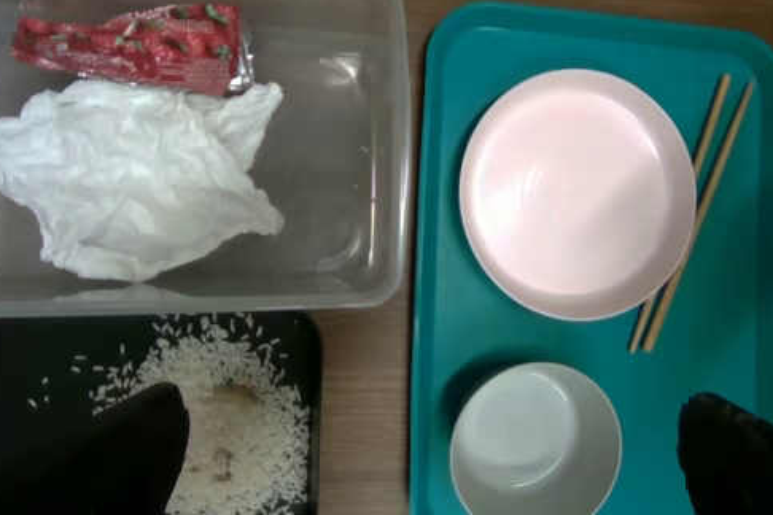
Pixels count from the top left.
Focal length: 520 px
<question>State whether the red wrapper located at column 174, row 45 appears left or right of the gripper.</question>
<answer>Left.</answer>
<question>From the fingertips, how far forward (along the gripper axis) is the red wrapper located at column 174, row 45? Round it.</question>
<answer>About 27 centimetres.</answer>
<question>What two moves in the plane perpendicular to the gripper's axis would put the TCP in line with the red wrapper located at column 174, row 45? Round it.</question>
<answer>16 centimetres to the left and 4 centimetres up.</answer>
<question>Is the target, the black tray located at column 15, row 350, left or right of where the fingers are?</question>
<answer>Left.</answer>
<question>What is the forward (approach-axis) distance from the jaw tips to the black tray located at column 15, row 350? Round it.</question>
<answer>About 20 centimetres.</answer>
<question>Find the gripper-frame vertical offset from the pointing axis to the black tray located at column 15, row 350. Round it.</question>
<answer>15 centimetres down.</answer>
